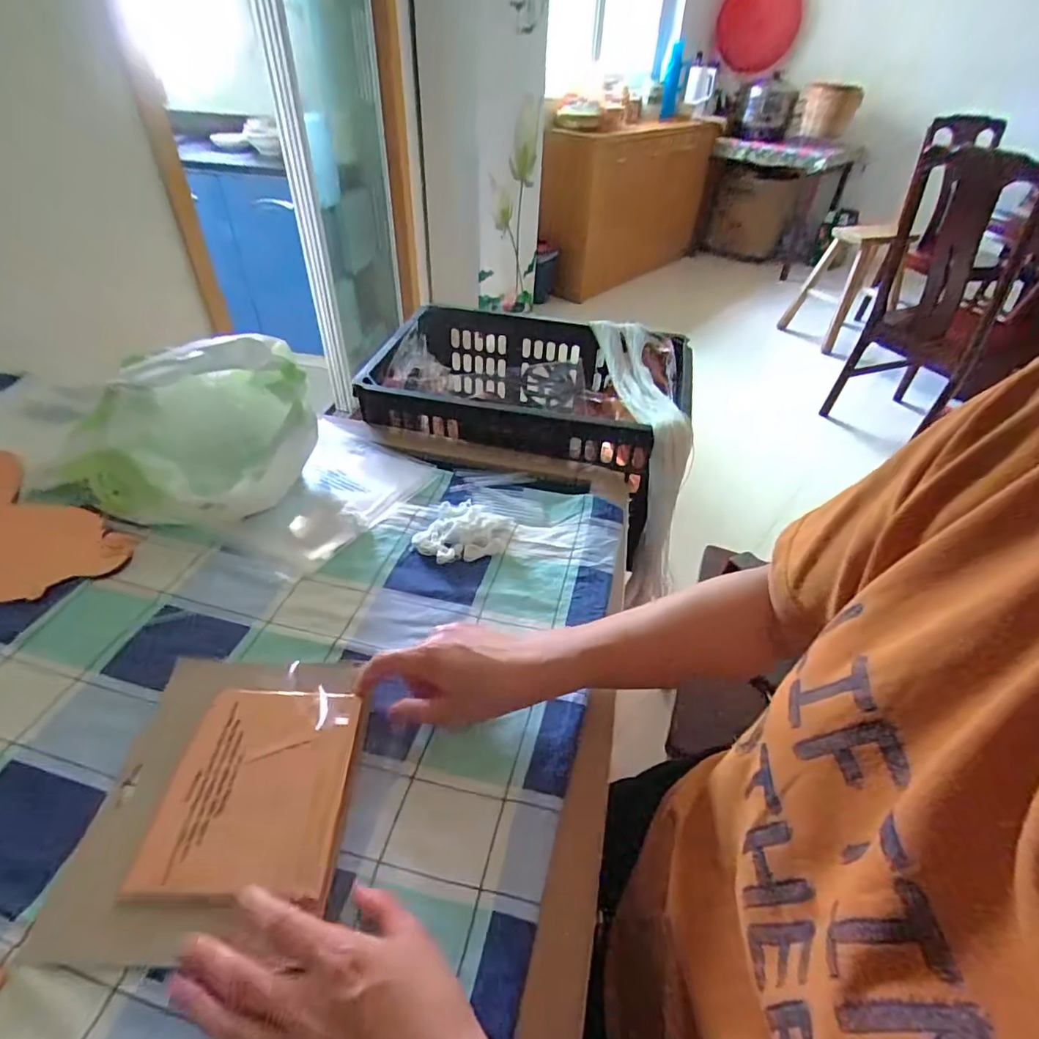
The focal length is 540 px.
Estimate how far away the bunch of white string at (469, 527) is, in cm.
55.9
